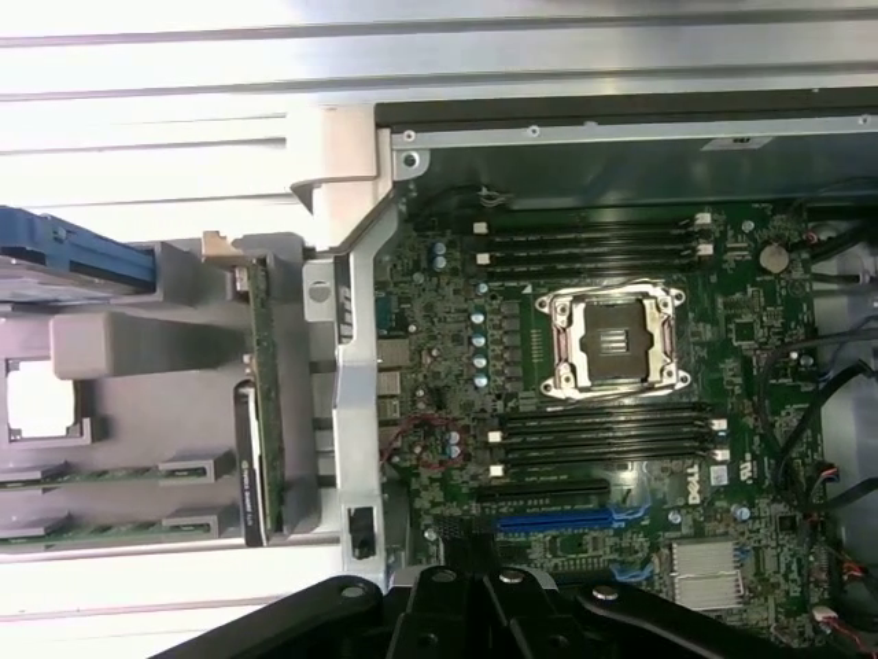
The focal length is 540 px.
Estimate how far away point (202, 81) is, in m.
0.38
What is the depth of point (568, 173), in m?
0.27
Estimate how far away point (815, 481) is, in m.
0.35
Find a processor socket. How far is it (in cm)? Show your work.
Position in the image: (611, 330)
Edge pixels: (554, 344), (673, 336)
Span in pixels = √((673 − 554)² + (344 − 336)²) = 119 px
Actual span ≈ 8.1 cm
Distance from the camera = focal length × actual span / span in pixels = 540 × 8.1 / 119 = 36.8 cm
